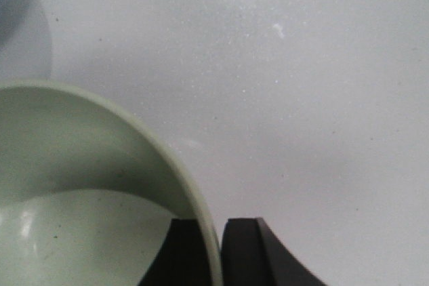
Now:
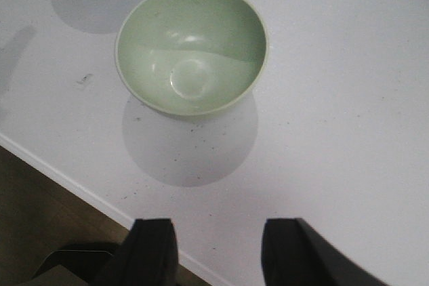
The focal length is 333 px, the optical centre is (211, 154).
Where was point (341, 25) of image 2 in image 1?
[385, 71]
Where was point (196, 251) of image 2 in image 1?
out of view
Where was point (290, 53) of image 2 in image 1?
[293, 152]
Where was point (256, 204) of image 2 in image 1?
out of view
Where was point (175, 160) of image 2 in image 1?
out of view
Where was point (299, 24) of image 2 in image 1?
[300, 85]
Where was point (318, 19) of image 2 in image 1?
[337, 67]
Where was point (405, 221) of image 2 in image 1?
out of view
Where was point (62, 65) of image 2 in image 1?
out of view
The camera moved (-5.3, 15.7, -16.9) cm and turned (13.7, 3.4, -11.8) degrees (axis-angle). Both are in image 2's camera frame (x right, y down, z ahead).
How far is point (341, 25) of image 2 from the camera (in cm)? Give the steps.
Same point in image 1: (385, 71)
Lens distortion: small
With the camera's turn undone = (385, 71) rotated by (-13.7, -3.4, 11.8) degrees = (362, 186)
Disparity in y = 186 − 25 = 161 px
Pixels from centre = 186 − 154 = 32 px
Depth = (focal length × move down − pixels from centre × move ahead) ÷ disparity = (333 × 15.7 − 32 × (-16.9)) ÷ 161 = (5228.1 − (-540.8)) ÷ 161 = 5768.9 ÷ 161 = 35.8 cm
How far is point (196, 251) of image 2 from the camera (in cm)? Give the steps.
Same point in image 1: out of view, so can't triangulate
Depth ≈ 29.7 cm
